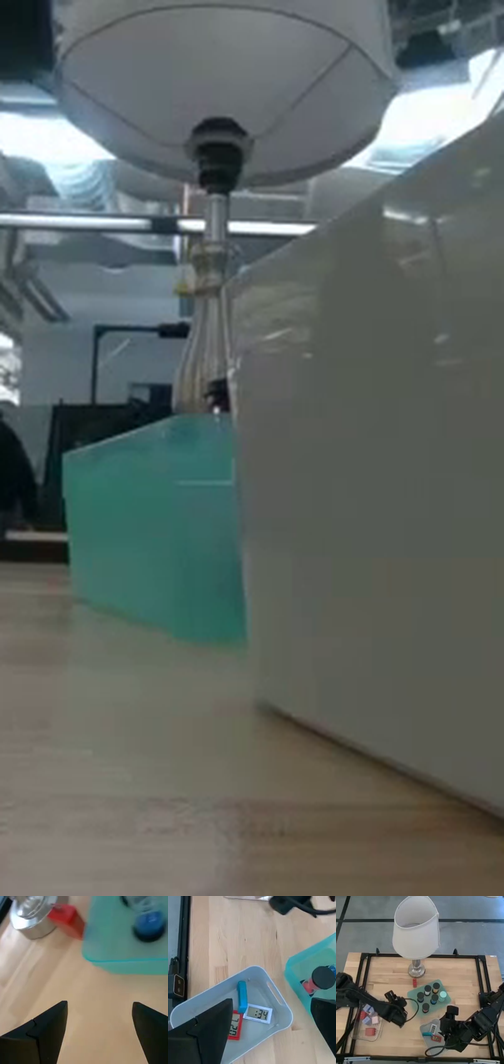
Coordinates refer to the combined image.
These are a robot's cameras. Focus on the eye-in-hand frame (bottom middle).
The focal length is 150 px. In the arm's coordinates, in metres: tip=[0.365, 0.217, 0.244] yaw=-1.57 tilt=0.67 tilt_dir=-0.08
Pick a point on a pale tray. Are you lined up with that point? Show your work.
Pale tray: at (270, 992)
Going straight down, the gripper lands at: (257, 1020)
Offset right in the image ~ 0.026 m
Offset up in the image ~ 0.059 m
Image right, in the arm's axes = (cos(yaw), sin(yaw)) = (cos(-1.57), sin(-1.57)) = (0.001, -1.000)
Image up, in the arm's axes = (-sin(yaw), cos(yaw)) = (1.000, 0.001)
Move = offset right * image right + offset up * image up = 0.026 * (0.001, -1.000) + 0.059 * (1.000, 0.001) = (0.059, -0.026) m
Goal = tip + move = (0.365, 0.217) + (0.059, -0.026) = (0.424, 0.191) m
Length of the move = sqrt(0.059**2 + (-0.026)**2) = 0.064 m
Lined up (within 0.02 m)? 0.064 >= 0.02, so no
